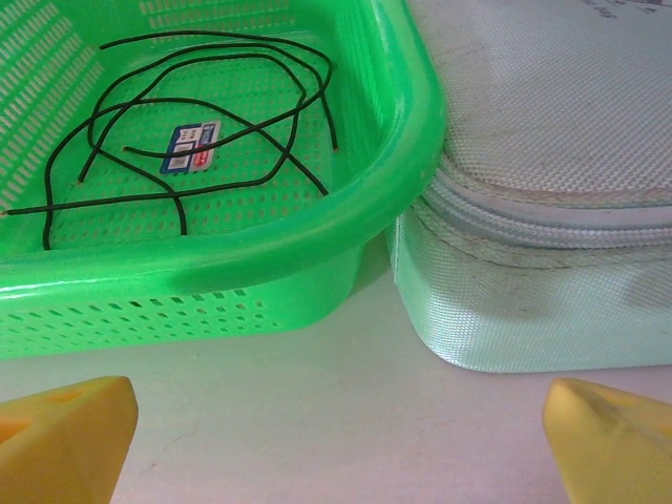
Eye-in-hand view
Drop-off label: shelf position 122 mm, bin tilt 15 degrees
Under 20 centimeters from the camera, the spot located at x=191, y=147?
no
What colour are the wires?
Black.
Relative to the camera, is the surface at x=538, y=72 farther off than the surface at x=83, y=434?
yes
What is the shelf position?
122 mm
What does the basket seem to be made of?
It seems to be made of plastic.
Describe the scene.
A green plastic basket holding several black wires and a small printed sticker sits on a pale surface. Beside it is a pale, woven-fabric case with a zip. Two yellow gripper fingers show at the bottom corners.
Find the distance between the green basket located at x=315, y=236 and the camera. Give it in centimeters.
about 9.6 centimeters
